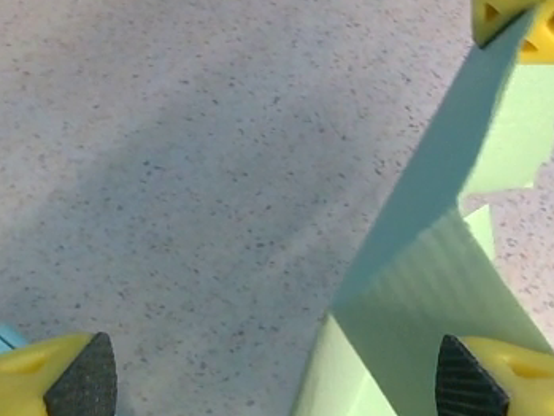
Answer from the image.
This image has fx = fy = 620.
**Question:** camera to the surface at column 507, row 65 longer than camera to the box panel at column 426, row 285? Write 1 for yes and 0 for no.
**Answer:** 1

